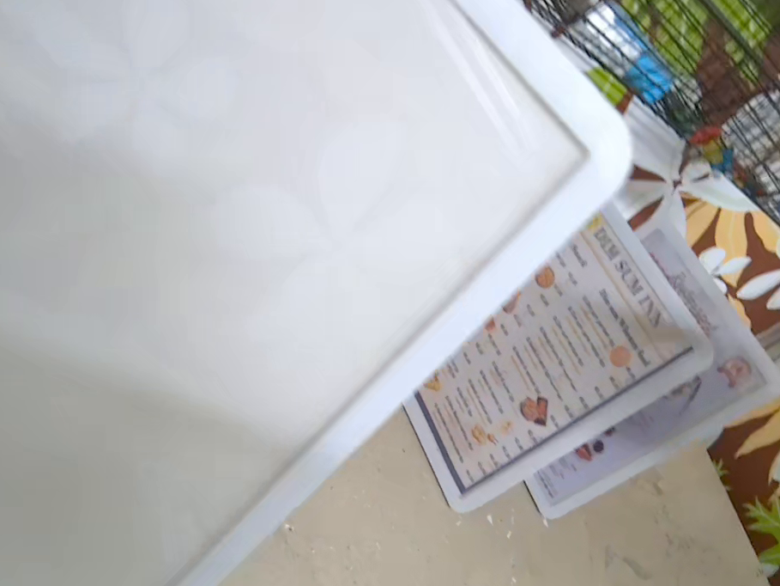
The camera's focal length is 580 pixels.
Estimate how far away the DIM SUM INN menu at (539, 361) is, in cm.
43.0
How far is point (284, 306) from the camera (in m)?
0.178
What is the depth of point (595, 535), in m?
0.564
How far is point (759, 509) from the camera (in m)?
0.830
